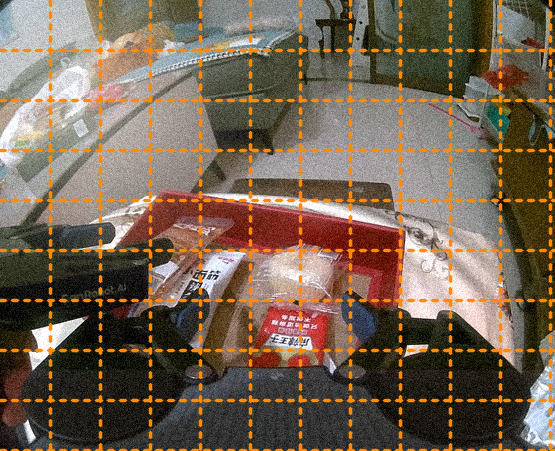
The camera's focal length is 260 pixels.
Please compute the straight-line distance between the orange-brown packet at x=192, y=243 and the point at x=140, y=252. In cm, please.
12.2

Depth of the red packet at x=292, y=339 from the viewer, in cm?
19.7

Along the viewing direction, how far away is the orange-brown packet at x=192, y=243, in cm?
25.9

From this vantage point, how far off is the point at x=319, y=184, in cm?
41.9

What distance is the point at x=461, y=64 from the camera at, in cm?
107.7

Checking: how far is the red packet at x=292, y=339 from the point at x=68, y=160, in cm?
44.6

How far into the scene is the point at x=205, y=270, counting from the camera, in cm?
25.3

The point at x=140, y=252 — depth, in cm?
13.8

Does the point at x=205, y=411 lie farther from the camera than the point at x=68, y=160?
no

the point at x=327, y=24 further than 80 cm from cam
yes

